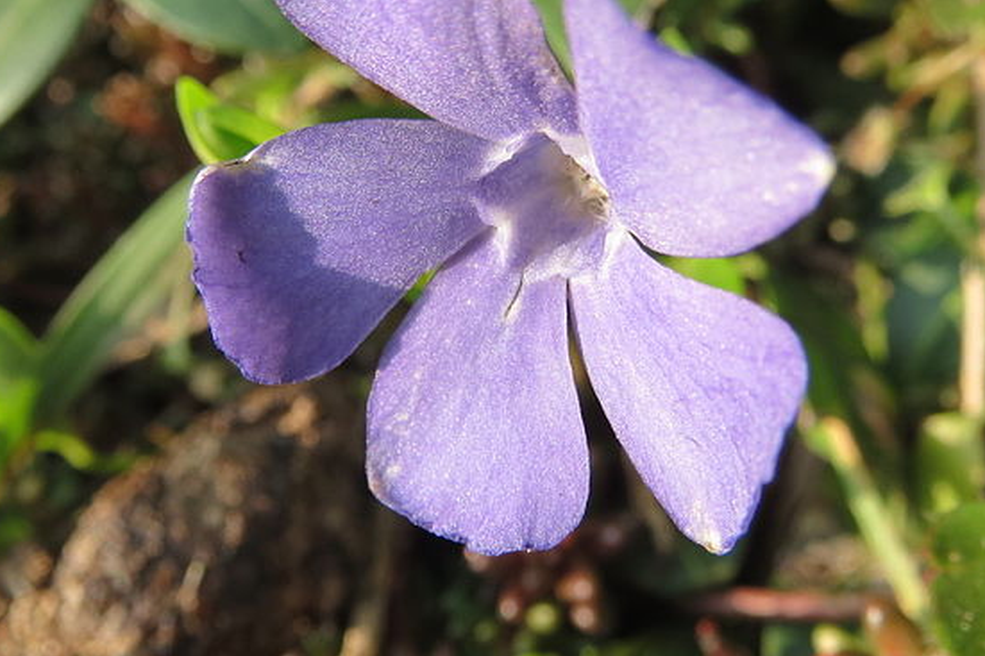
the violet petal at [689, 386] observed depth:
78 millimetres.
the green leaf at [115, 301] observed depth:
111 millimetres.
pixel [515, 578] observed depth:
106 millimetres.
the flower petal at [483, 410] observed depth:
84 millimetres.
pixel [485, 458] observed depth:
83 millimetres.
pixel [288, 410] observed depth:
111 millimetres.
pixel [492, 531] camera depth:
82 millimetres.
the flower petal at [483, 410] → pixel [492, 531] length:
5 millimetres.
